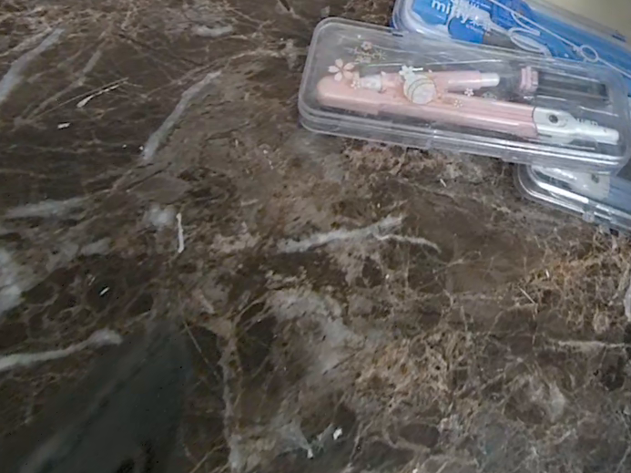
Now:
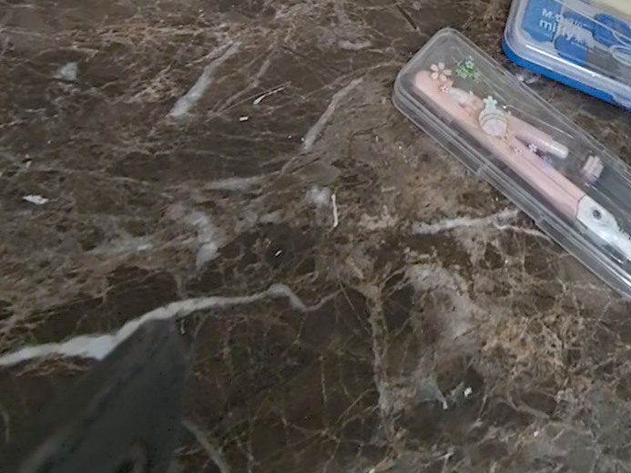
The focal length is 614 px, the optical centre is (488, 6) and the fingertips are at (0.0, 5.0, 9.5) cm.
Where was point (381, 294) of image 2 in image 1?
[236, 330]
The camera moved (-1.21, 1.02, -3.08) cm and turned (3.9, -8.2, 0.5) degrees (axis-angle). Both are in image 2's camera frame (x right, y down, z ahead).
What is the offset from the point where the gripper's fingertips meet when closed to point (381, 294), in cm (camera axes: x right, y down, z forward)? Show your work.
Match in image 1: (236, 330)
Lens distortion: small
Without the rotation = (236, 330) rotated by (-3.9, 8.2, -0.5) degrees = (329, 370)
Disparity in y = 370 − 294 = 76 px
Pixels from centre = 370 − 6 = 364 px
Depth = (focal length × move down − pixels from centre × move ahead) / disparity = (614 × 1.02 − 364 × (-3.08)) / 76 = (626.28 − (-1121.12)) / 76 = 1747.4 / 76 = 23.0 cm
Right of the camera ≈ -4.0 cm
Down from the camera ≈ 10.1 cm
Offset = (right, down, depth) − fingertips = (-4.0, 10.1, 23.0) − (0.0, 5.0, 9.5) = (-4.0, 5.1, 13.5) cm
Would closing now pinch that exact spot? no
